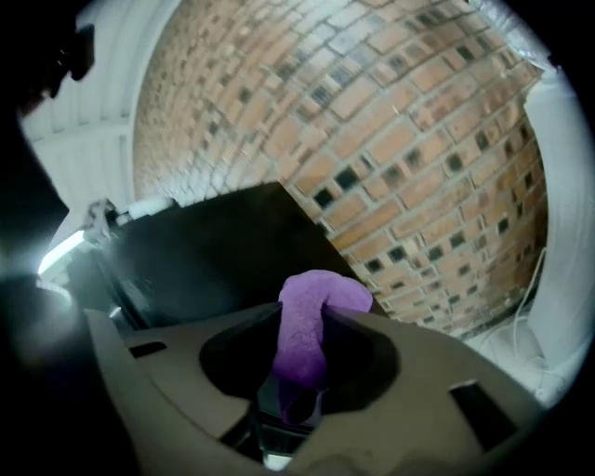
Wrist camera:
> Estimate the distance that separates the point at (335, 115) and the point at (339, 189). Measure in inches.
6.7 in.
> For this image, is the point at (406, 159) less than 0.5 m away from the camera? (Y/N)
Y.
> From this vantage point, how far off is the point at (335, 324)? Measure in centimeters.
8.1 cm.
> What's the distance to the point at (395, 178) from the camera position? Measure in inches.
10.4 in.
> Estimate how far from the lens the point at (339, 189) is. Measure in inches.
12.8 in.
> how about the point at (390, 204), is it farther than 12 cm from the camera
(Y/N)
Y.
